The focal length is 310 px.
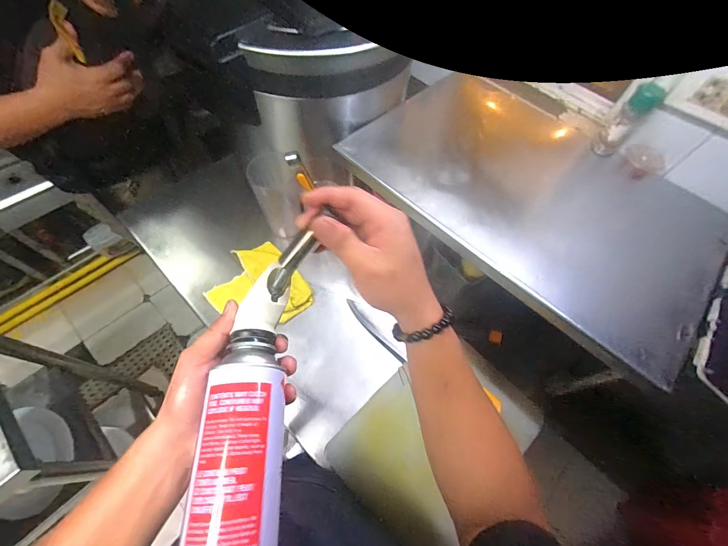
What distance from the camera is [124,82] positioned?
59.9cm

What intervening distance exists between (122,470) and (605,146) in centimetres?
79.0

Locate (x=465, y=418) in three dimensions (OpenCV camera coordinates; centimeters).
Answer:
(9.4, 13.4, 28.9)

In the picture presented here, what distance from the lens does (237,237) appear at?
2.346 ft

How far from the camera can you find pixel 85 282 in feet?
5.16

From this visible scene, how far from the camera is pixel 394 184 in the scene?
502mm

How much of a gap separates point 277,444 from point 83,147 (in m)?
0.83

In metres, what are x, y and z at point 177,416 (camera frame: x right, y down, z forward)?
(-0.155, 0.119, 0.260)

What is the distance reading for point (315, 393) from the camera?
545mm

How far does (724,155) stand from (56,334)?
2.36m

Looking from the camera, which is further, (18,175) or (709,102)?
(18,175)

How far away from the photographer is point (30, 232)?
127.9 centimetres

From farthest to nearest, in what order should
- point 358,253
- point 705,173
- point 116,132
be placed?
point 116,132, point 705,173, point 358,253

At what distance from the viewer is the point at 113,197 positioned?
0.78 meters

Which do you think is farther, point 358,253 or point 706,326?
point 706,326

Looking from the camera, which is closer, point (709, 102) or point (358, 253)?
point (358, 253)

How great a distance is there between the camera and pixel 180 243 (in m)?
0.68

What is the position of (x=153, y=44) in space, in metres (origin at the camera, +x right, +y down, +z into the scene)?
(-0.450, -0.488, 0.668)

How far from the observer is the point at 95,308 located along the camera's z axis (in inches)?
60.39

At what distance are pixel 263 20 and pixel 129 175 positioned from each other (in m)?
0.56

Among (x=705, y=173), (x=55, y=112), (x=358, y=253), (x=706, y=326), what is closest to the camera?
(x=358, y=253)

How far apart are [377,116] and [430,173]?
17.5cm

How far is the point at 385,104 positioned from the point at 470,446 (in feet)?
1.85
